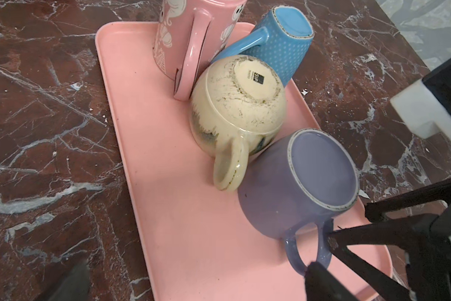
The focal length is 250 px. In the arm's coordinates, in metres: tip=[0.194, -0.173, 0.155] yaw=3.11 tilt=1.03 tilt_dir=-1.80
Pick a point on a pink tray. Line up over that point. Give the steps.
Pink tray: pixel (191, 261)
Spot straight below the gripper: (142, 289)
Error right in the picture ≈ 0.042 m
Error up in the picture ≈ 0.021 m
Picture right, in the arm's axes = (cos(yaw), sin(yaw)) = (cos(3.11), sin(3.11)) = (-1.000, 0.032)
Picture up, in the arm's axes = (-sin(yaw), cos(yaw)) = (-0.032, -1.000)
Move = error right × picture right + error up × picture up = 0.042 × (-1.000, 0.032) + 0.021 × (-0.032, -1.000) = (-0.043, -0.020) m
New position = tip + move = (0.194, -0.173) + (-0.043, -0.020) = (0.151, -0.193) m
Distance to move = √((-0.043)² + (-0.020)²) = 0.047 m
Lined up already (within 0.02 m)? 0.047 ≥ 0.02, so no
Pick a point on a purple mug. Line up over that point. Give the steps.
Purple mug: pixel (299, 184)
Spot straight below the gripper: (142, 289)
Error right in the picture ≈ 0.109 m
Error up in the picture ≈ 0.067 m
Picture right, in the arm's axes = (cos(yaw), sin(yaw)) = (cos(3.11), sin(3.11)) = (-1.000, 0.032)
Picture up, in the arm's axes = (-sin(yaw), cos(yaw)) = (-0.032, -1.000)
Move = error right × picture right + error up × picture up = 0.109 × (-1.000, 0.032) + 0.067 × (-0.032, -1.000) = (-0.111, -0.064) m
New position = tip + move = (0.194, -0.173) + (-0.111, -0.064) = (0.083, -0.237) m
Distance to move = √((-0.111)² + (-0.064)²) = 0.128 m
Lined up already (within 0.02 m)? 0.128 ≥ 0.02, so no
